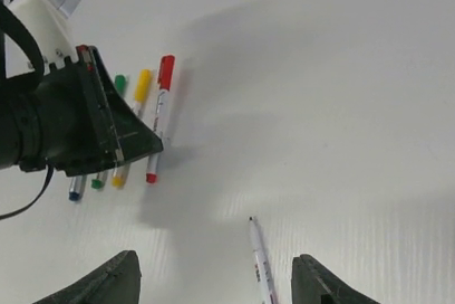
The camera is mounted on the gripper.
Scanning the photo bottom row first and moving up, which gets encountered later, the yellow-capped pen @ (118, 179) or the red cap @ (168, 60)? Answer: The red cap.
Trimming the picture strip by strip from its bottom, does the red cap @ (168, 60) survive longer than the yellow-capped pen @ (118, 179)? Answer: Yes.
